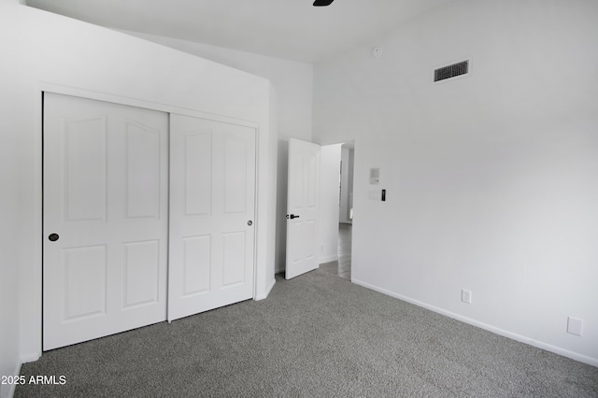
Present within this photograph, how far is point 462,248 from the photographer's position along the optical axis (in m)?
2.94

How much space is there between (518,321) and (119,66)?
421 cm

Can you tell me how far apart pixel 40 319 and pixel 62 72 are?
6.34 feet

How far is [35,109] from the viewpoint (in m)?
2.12

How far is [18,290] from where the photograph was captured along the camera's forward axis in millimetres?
2068

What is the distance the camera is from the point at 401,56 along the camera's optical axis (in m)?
3.44

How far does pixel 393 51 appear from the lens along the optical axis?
3.51 meters

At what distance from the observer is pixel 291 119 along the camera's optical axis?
14.7 feet

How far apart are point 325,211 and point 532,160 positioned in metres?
3.02

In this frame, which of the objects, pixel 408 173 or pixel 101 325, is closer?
pixel 101 325

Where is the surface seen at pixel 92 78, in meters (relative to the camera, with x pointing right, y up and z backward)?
(-1.69, 0.99, -2.32)

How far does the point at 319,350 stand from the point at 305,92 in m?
3.78

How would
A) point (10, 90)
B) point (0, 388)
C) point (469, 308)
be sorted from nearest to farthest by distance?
point (0, 388) < point (10, 90) < point (469, 308)

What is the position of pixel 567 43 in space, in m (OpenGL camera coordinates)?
(2.19, 1.27, -2.30)

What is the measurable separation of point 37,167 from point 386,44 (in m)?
3.83

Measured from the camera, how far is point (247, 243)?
10.8 feet

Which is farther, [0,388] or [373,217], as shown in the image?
[373,217]

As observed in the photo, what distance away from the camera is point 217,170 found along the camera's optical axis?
3039mm

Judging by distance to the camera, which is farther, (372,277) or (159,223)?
(372,277)

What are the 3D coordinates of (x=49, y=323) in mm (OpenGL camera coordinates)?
(-1993, -995, -2250)

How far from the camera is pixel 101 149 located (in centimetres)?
242

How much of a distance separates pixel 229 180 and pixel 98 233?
128 centimetres

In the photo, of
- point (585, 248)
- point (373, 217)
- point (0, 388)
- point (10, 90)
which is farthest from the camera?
point (373, 217)
